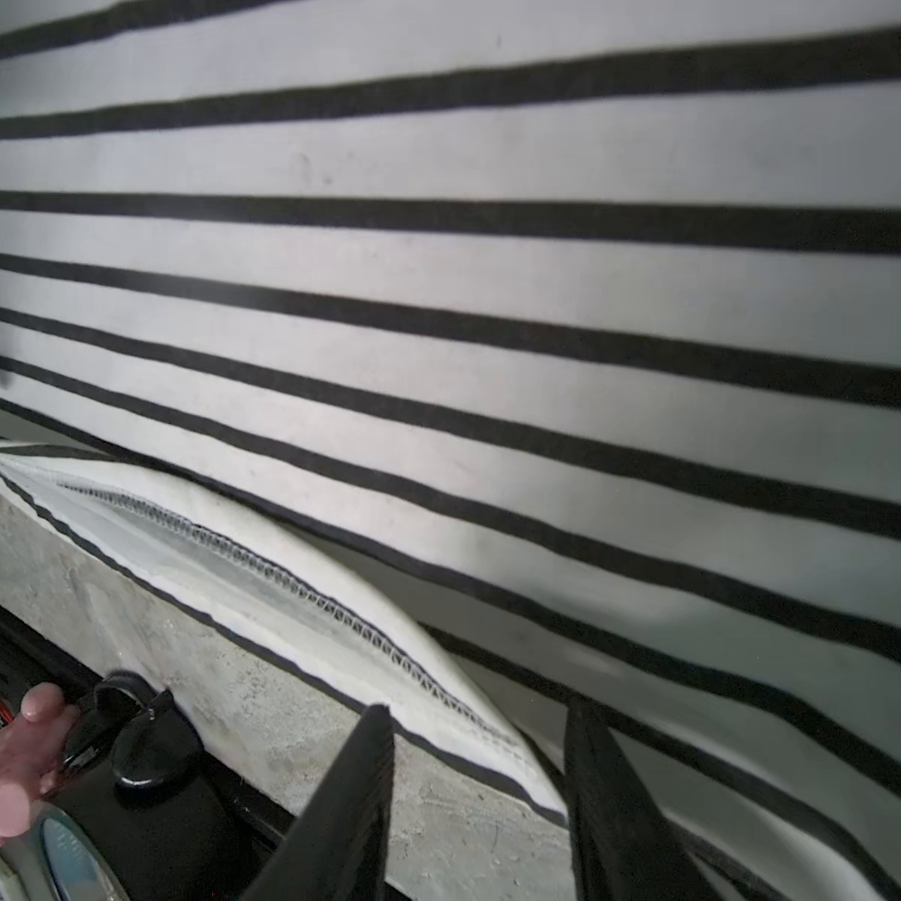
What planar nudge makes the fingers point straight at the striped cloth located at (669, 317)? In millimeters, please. right: 32 and up: 68
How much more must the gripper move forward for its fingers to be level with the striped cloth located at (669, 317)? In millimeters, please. 18
